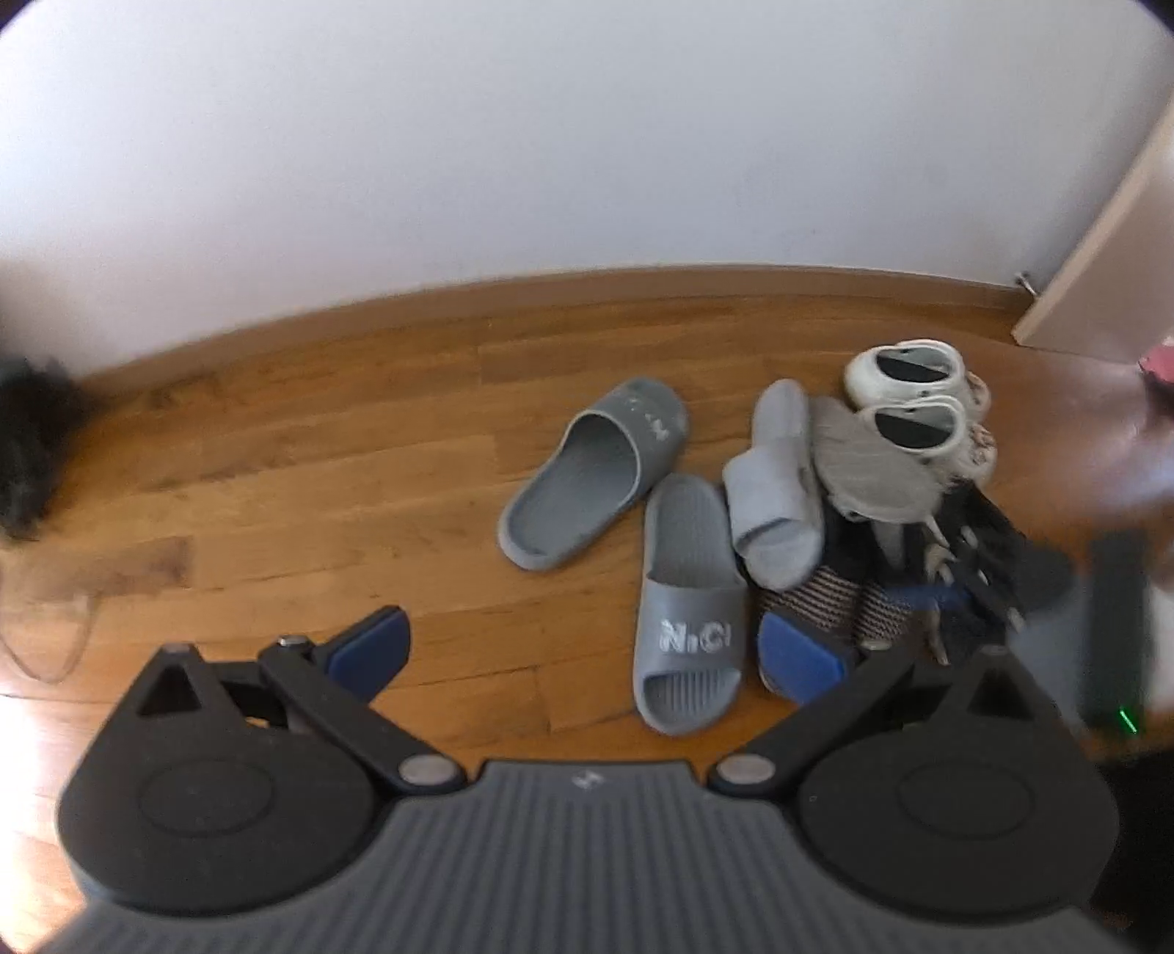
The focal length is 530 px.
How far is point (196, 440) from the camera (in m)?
0.486
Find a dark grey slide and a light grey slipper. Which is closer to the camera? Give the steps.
Dark grey slide: at (595, 474), depth ≈ 48.5 cm
Light grey slipper: at (775, 489), depth ≈ 43.1 cm
Compare the depths: 43.1 < 48.5
Closer to the camera: light grey slipper
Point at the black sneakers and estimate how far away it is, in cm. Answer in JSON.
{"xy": [984, 544], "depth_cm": 44.1}
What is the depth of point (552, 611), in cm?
44.9
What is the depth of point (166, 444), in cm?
47.8
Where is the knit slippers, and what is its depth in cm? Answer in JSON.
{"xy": [822, 595], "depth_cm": 41.0}
